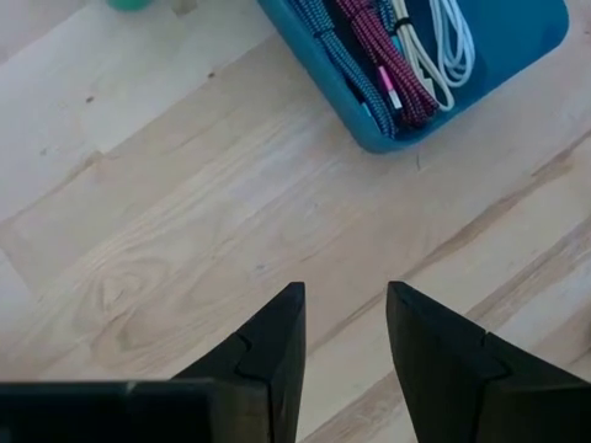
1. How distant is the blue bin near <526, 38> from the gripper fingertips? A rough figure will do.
Roughly 22 cm.
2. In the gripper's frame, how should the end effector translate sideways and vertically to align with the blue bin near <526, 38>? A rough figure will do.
12 cm right, 8 cm up.
